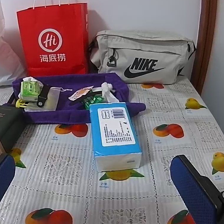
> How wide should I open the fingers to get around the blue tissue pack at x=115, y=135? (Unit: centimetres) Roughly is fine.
9 cm
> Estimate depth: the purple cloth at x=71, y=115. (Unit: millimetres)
461 mm
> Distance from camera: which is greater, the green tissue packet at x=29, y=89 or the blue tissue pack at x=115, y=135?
the green tissue packet
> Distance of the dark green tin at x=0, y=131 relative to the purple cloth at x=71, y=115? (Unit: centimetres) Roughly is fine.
18 cm
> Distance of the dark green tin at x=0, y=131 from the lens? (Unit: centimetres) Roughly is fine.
37 cm
